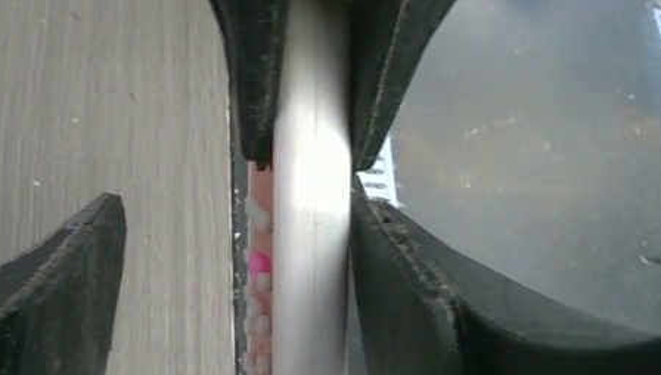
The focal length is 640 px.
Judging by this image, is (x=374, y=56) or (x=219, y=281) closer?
(x=374, y=56)

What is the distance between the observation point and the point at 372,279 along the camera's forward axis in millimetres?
129

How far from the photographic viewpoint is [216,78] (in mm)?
459

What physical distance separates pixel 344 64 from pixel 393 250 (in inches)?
1.60

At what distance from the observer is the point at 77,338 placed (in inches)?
3.93

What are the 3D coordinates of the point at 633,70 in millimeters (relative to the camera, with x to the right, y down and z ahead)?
(297, -117, 655)

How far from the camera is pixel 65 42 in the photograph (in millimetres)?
416

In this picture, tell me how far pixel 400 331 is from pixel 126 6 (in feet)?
1.322

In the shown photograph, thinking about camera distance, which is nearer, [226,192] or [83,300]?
[83,300]

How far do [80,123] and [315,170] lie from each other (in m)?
0.324

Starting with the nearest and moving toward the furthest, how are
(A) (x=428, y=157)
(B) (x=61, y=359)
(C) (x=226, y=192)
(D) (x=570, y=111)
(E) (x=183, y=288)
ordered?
(B) (x=61, y=359), (E) (x=183, y=288), (C) (x=226, y=192), (A) (x=428, y=157), (D) (x=570, y=111)

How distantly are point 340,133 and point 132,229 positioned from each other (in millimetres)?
303

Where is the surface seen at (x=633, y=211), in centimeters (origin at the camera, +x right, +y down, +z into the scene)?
(26.4, 2.0, 59.4)

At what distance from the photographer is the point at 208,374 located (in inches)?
15.76

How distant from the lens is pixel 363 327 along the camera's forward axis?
0.140m

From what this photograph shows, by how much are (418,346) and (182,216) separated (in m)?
0.341

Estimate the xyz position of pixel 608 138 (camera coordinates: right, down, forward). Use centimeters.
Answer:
(25.2, -4.7, 61.1)

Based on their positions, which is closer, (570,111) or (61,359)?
(61,359)

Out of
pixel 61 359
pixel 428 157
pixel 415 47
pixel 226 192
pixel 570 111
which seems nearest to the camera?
pixel 61 359

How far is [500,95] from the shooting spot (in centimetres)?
57.1

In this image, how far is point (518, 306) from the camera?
87mm

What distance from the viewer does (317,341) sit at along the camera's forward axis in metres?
0.132

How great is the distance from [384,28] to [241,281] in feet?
1.084
